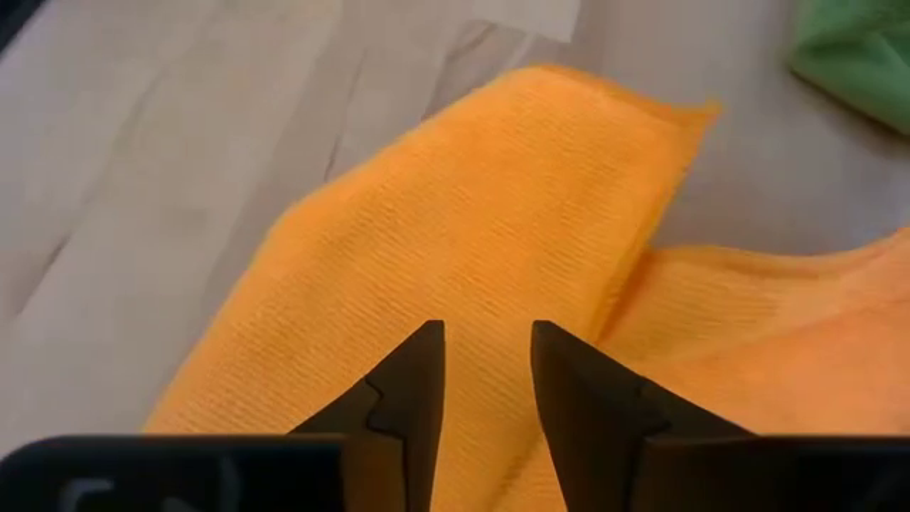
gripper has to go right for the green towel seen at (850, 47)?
Yes
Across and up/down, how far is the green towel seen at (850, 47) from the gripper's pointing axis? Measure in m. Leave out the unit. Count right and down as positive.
0.156, -0.071
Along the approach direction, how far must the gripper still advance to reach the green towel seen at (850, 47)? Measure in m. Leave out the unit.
0.113
